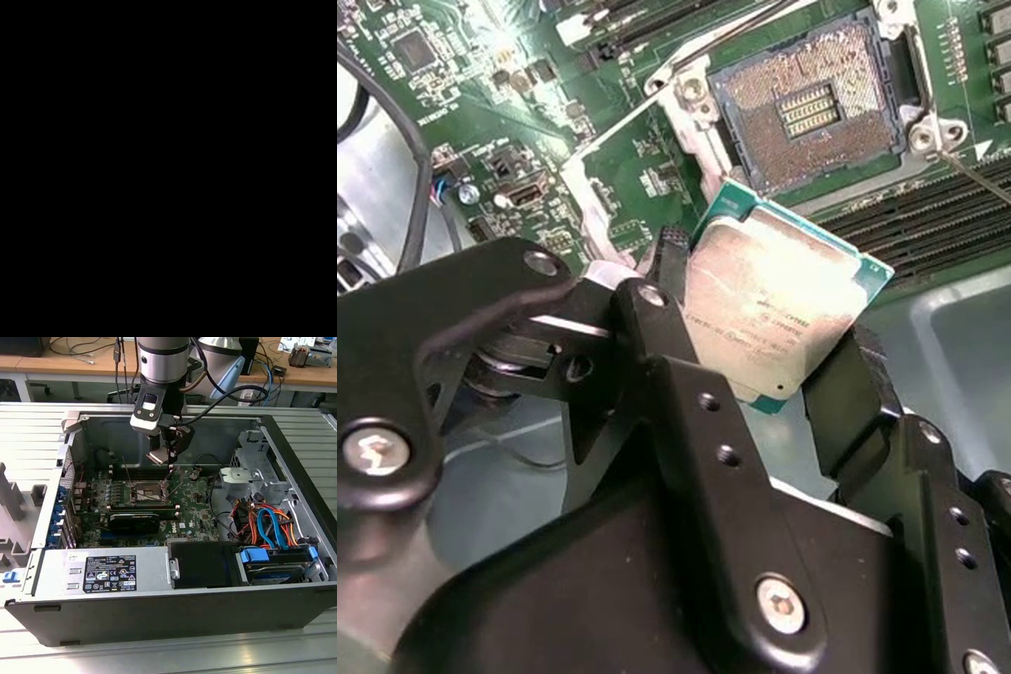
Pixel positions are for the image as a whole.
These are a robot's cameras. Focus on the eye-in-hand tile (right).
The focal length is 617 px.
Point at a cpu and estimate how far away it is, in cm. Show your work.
Pixel: (774, 312)
Endpoints: (687, 260), (834, 344)
Size in pixels = sqrt((834 - 687)**2 + (344 - 260)**2) = 169 px
True size ~ 4.0 cm
Distance from the camera = focal length * true size / size in pixels = 617 * 4.0 / 169 = 14.6 cm
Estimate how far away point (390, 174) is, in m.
0.25
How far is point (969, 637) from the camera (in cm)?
7.3
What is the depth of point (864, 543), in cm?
8.8
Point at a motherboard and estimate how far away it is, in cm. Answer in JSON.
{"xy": [457, 76], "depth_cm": 21.8}
